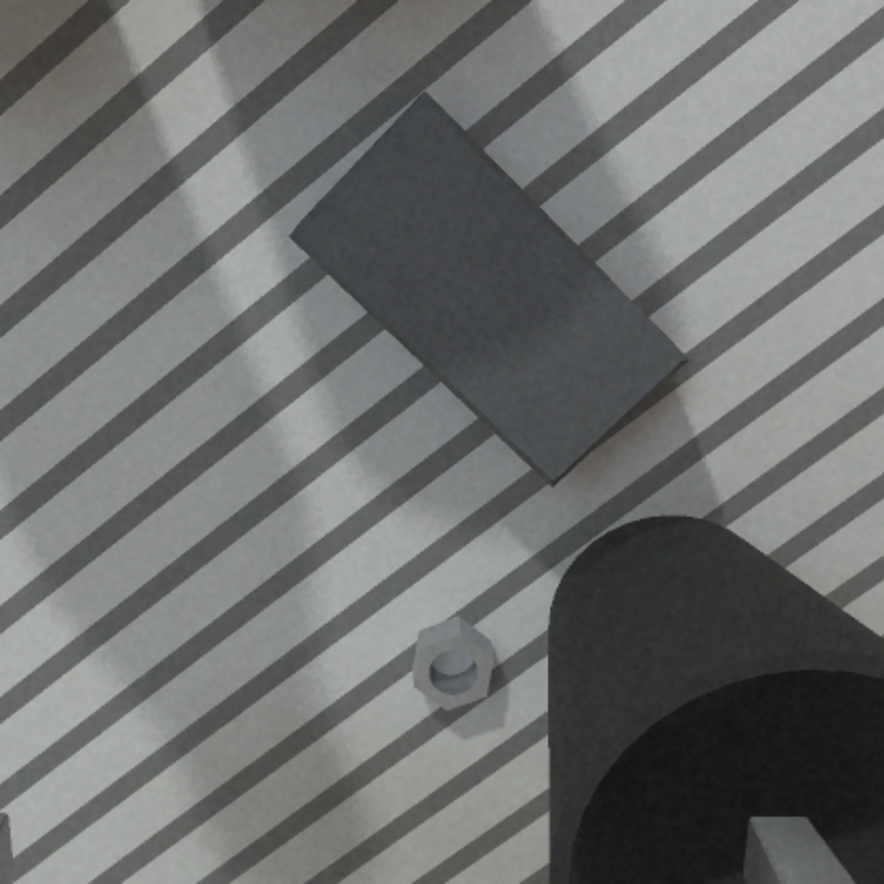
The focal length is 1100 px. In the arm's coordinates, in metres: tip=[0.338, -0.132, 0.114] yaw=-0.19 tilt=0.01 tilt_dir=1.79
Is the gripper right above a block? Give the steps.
Block: pixel (488, 290)
Going straight down, the gripper lands at: (385, 549)
Offset right in the picture ≈ 0.018 m
Offset up in the picture ≈ 0.062 m
Picture right, in the arm's axes = (cos(yaw), sin(yaw)) = (cos(-0.19), sin(-0.19)) = (0.982, -0.189)
Picture up, in the arm's axes = (-sin(yaw), cos(yaw)) = (0.189, 0.982)
Move = offset right × picture right + offset up × picture up = 0.018 × (0.982, -0.189) + 0.062 × (0.189, 0.982) = (0.029, 0.057) m
Target = tip + move = (0.338, -0.132) + (0.029, 0.057) = (0.367, -0.075) m
Length of the move = √(0.029² + 0.057²) = 0.064 m
Lined up (within 0.02 m)? 0.064 ≥ 0.02, so no
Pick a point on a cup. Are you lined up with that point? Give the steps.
Cup: pixel (756, 738)
Going straight down, the gripper lands at: (385, 549)
Offset right in the picture ≈ 0.079 m
Offset up in the picture ≈ -0.035 m
Picture right, in the arm's axes = (cos(yaw), sin(yaw)) = (cos(-0.19), sin(-0.19)) = (0.982, -0.189)
Picture up, in the arm's axes = (-sin(yaw), cos(yaw)) = (0.189, 0.982)
Move = offset right × picture right + offset up × picture up = 0.079 × (0.982, -0.189) + (-0.035) × (0.189, 0.982) = (0.071, -0.049) m
Target = tip + move = (0.338, -0.132) + (0.071, -0.049) = (0.409, -0.181) m
Length of the move = √(0.071² + (-0.049)²) = 0.086 m
Lined up (within 0.02 m)? 0.086 ≥ 0.02, so no
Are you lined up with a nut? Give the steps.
Nut: pixel (460, 683)
Going straight down, the gripper lands at: (385, 549)
Offset right in the picture ≈ 0.017 m
Offset up in the picture ≈ -0.029 m
Picture right, in the arm's axes = (cos(yaw), sin(yaw)) = (cos(-0.19), sin(-0.19)) = (0.982, -0.189)
Picture up, in the arm's axes = (-sin(yaw), cos(yaw)) = (0.189, 0.982)
Move = offset right × picture right + offset up × picture up = 0.017 × (0.982, -0.189) + (-0.029) × (0.189, 0.982) = (0.011, -0.032) m
Target = tip + move = (0.338, -0.132) + (0.011, -0.032) = (0.349, -0.164) m
Length of the move = √(0.011² + (-0.032)²) = 0.034 m
Lined up (within 0.02 m)? 0.034 ≥ 0.02, so no
